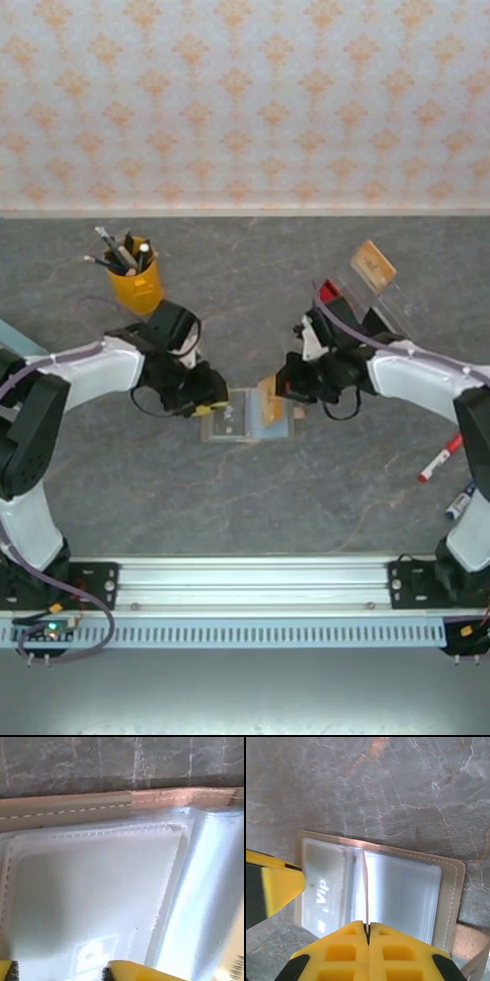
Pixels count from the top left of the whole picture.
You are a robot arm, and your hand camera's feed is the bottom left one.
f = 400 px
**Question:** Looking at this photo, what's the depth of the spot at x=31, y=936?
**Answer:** ~9.3 centimeters.

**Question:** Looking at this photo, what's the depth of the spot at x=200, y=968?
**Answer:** ~15.5 centimeters.

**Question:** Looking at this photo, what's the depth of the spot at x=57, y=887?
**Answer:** ~9.1 centimeters.

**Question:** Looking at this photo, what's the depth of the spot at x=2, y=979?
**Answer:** ~7.8 centimeters.

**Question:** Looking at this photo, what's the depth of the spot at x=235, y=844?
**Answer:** ~13.5 centimeters.

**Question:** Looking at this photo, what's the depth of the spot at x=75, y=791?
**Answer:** ~9.6 centimeters.

